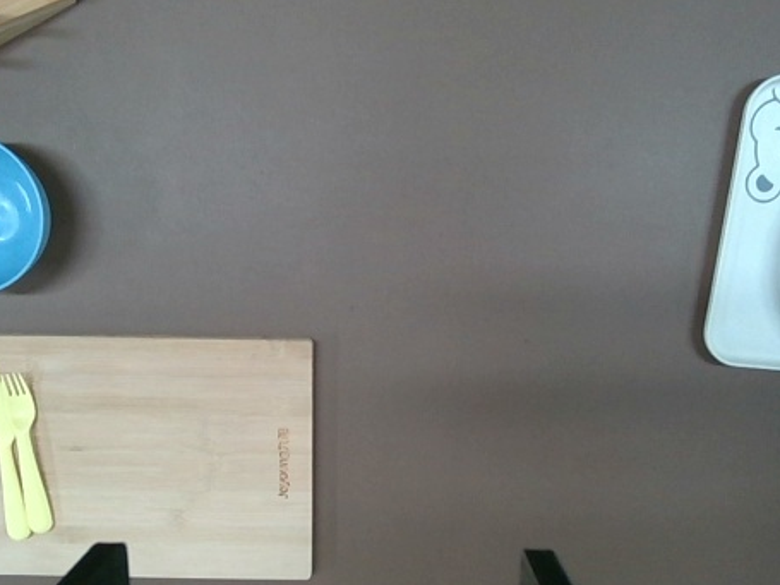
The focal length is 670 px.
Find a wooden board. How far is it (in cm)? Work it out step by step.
Pixel: (174, 443)
Edges: (131, 571), (134, 338)
Size in the image = sqrt((134 - 131)^2 + (571 - 338)^2) = 233 px
Physical size ≈ 23.1 cm
Distance from the camera = focal length * physical size / size in the image = 670 * 23.1 / 233 = 66.4 cm
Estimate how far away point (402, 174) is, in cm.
60.0
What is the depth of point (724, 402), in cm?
64.2
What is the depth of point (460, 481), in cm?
65.0
